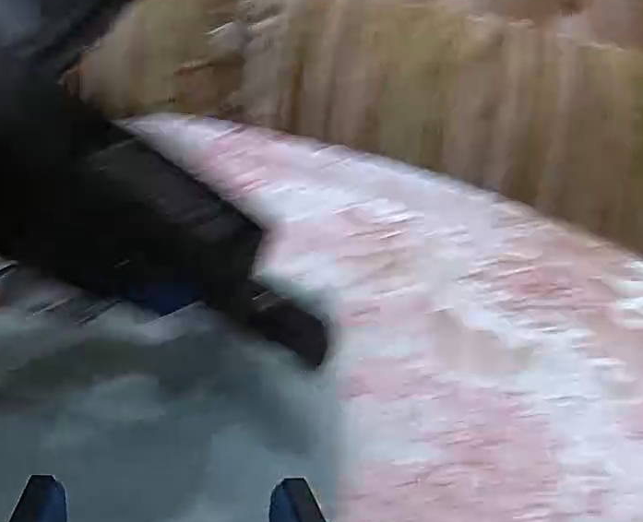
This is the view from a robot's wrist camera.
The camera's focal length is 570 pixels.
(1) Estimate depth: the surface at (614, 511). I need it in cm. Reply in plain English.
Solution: The surface at (614, 511) appears at a camera distance of 16.2 cm.
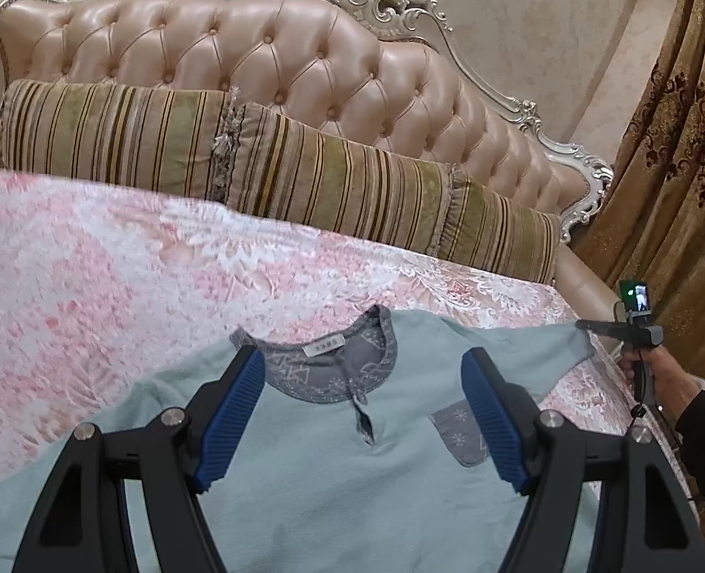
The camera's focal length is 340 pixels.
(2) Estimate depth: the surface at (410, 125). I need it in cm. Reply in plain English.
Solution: The surface at (410, 125) appears at a camera distance of 77.1 cm.
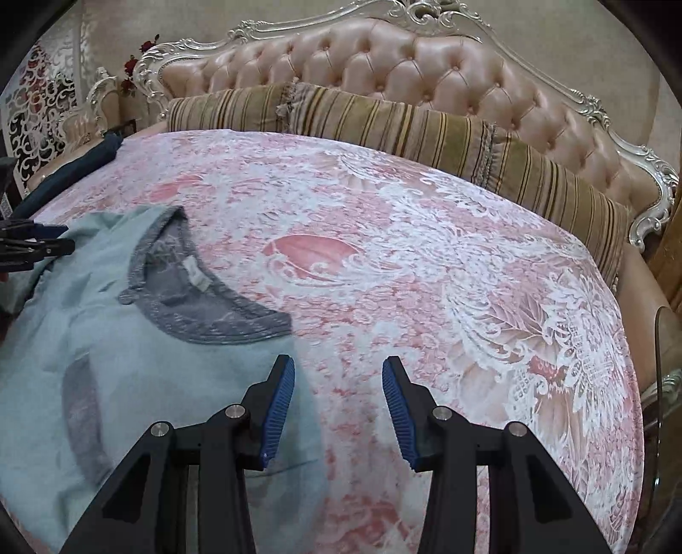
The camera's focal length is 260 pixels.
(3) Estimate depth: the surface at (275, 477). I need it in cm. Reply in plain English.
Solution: The surface at (275, 477) appears at a camera distance of 10.5 cm.
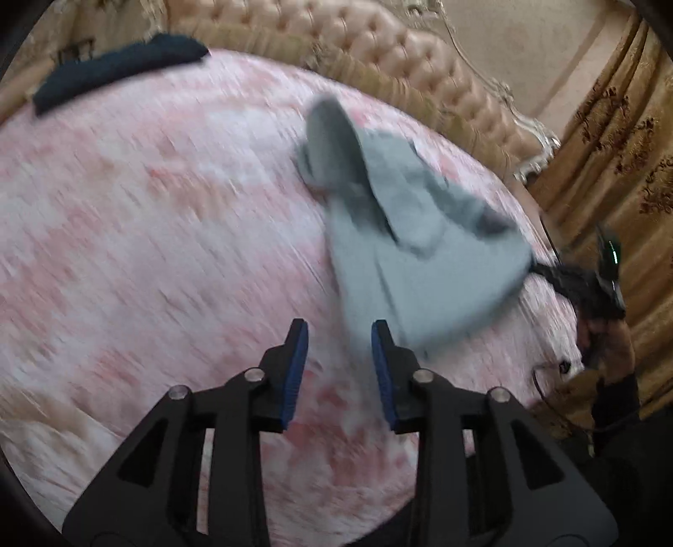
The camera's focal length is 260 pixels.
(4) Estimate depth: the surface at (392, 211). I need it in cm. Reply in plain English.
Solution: The surface at (392, 211) appears at a camera distance of 28.2 cm.
